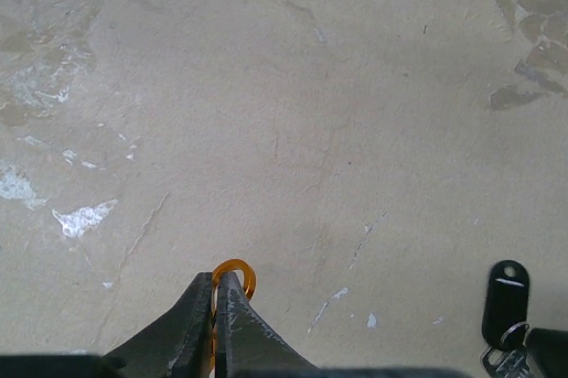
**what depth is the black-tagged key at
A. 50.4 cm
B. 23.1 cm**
B

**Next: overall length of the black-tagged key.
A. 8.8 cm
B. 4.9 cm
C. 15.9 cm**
B

